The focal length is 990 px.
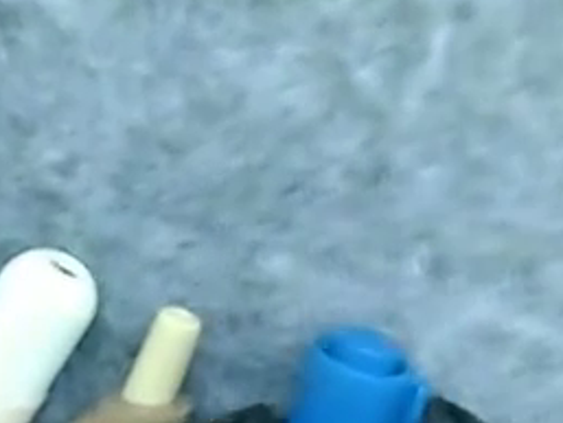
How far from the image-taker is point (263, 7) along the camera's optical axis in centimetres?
10.9

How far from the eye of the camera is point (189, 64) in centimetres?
11.1

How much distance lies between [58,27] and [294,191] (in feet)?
0.103

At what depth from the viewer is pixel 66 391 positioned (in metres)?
0.121

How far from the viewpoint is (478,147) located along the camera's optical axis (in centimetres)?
10.9

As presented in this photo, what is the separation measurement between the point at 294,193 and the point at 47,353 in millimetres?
33

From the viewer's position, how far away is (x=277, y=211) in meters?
0.114

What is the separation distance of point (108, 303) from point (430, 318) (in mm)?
38

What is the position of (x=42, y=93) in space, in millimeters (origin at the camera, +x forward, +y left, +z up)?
(114, 27, 13)

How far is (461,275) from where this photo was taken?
11.3 cm

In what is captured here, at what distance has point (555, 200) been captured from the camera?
0.359 ft

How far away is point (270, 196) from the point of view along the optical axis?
113 millimetres

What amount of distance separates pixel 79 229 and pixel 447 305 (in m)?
0.044

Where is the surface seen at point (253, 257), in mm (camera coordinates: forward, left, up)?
(115, 3, -5)

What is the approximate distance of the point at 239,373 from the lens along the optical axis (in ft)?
0.387

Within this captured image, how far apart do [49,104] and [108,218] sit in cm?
1.4

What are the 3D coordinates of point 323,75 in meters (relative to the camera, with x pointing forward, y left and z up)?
(0.110, -0.005, 0.015)
